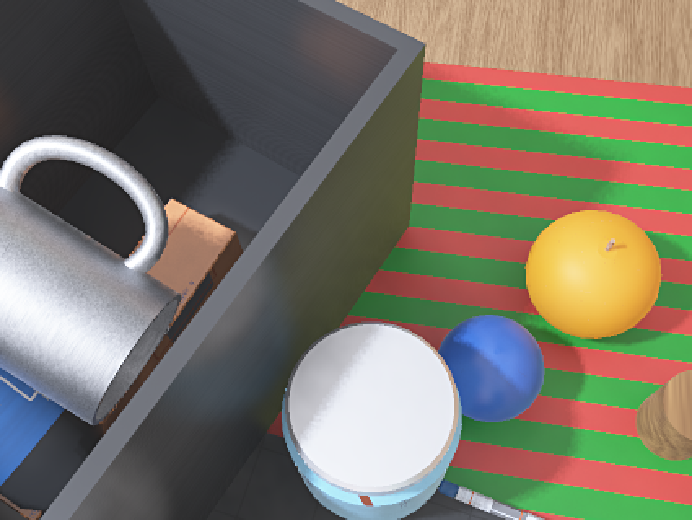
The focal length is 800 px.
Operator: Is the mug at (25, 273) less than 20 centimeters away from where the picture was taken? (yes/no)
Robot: no
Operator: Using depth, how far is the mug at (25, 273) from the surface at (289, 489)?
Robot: roughly 19.4 centimeters
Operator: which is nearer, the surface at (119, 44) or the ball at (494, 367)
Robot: the ball at (494, 367)
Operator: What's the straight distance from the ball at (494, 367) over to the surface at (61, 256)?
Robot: roughly 21.3 centimeters
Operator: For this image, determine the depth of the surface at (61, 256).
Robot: roughly 31.9 centimeters
